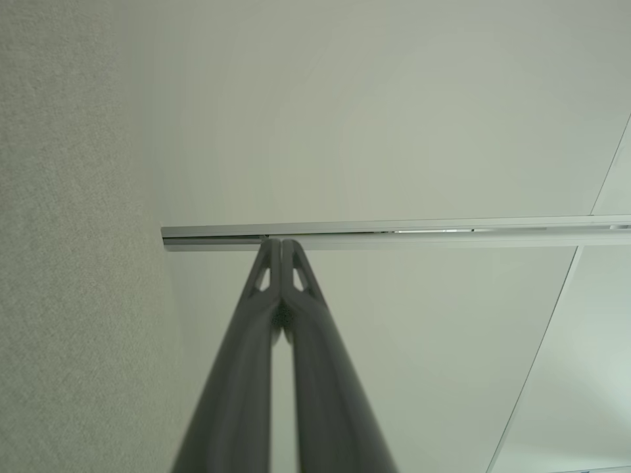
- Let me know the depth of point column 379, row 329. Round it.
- 90 cm.
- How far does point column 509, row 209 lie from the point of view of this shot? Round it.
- 75 cm.
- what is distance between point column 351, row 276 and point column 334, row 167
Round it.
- 29 cm.
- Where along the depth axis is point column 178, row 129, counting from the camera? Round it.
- 63 cm.
